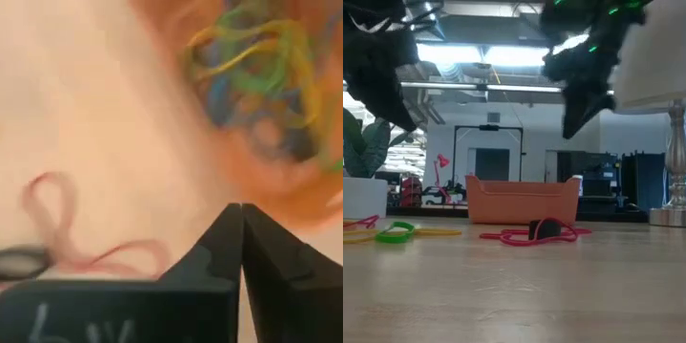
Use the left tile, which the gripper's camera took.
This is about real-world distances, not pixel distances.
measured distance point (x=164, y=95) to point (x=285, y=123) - 9.9 centimetres.
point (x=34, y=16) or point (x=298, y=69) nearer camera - Point (x=298, y=69).
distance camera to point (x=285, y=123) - 22.6 centimetres.
